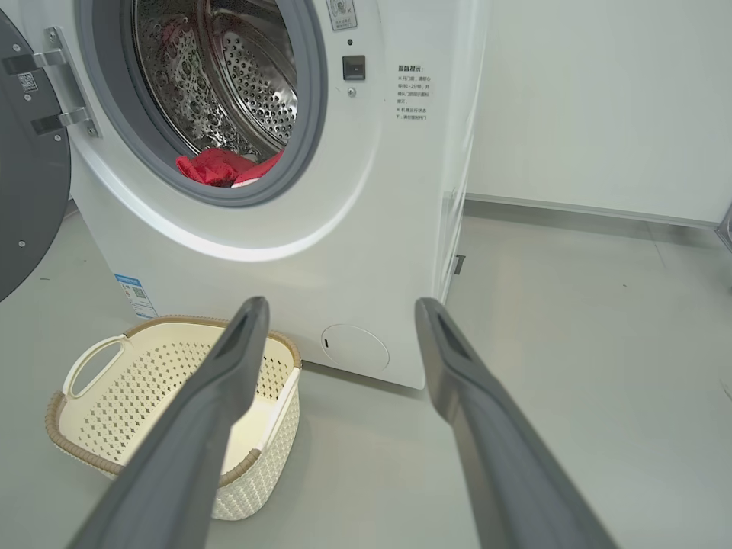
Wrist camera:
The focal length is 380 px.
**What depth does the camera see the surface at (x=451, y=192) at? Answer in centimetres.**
45.5 cm.

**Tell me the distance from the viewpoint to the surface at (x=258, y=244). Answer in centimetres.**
50.7 cm.

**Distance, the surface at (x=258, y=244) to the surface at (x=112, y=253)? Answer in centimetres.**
30.6 cm.

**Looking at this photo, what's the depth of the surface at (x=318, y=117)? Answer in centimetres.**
39.6 cm.

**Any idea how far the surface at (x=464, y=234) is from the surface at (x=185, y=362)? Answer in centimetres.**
73.2 cm.

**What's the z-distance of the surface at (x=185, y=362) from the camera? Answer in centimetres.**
56.2 cm.

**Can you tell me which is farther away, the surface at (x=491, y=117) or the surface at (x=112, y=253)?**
The surface at (x=491, y=117).

